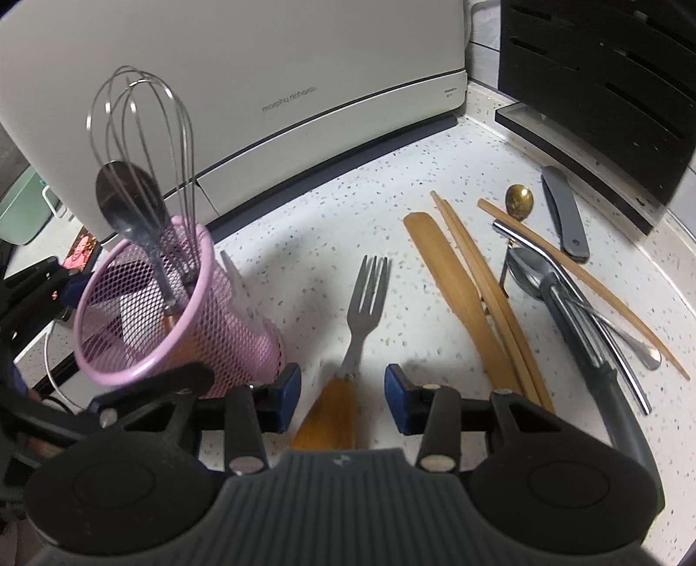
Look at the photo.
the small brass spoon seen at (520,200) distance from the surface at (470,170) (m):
0.061
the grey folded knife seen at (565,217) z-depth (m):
0.205
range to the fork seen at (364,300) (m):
0.214
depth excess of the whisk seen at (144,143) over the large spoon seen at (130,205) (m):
0.061
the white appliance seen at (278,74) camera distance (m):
0.190
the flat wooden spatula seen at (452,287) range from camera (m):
0.203
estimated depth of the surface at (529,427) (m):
0.071
